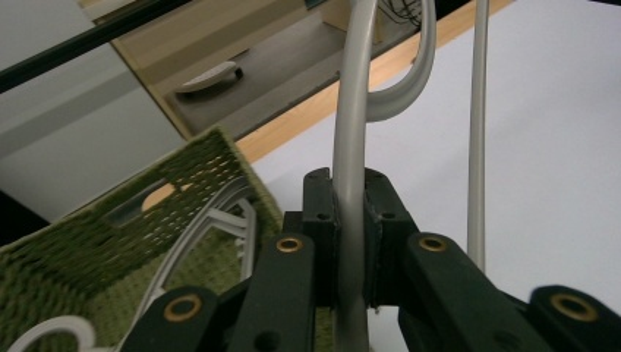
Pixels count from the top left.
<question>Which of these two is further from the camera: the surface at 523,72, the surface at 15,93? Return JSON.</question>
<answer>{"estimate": "surface at 15,93"}</answer>
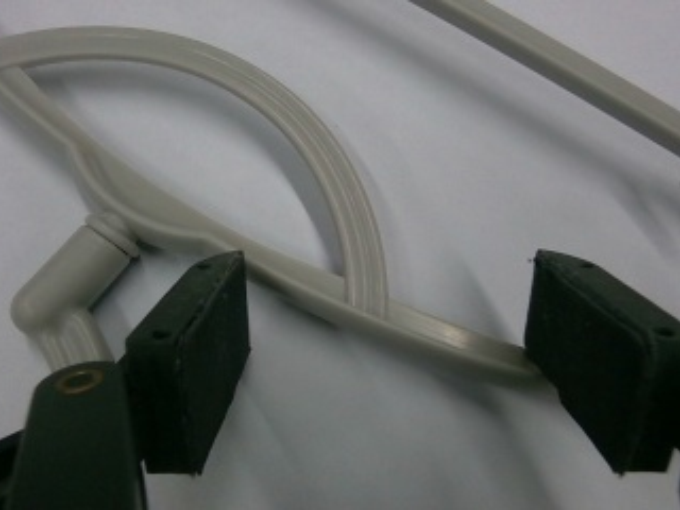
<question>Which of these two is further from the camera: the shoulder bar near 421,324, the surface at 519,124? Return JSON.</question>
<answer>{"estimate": "surface at 519,124"}</answer>
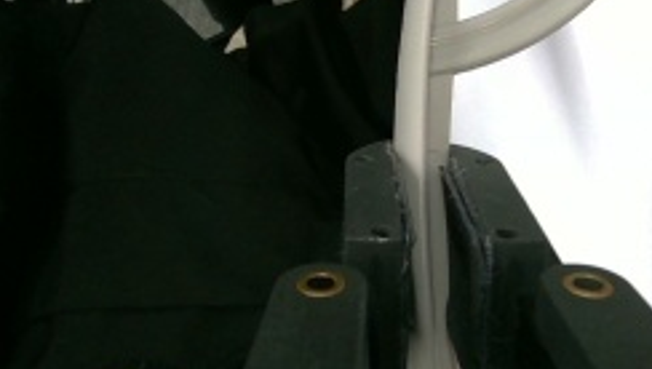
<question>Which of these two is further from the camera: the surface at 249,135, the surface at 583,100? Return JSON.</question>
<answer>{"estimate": "surface at 249,135"}</answer>
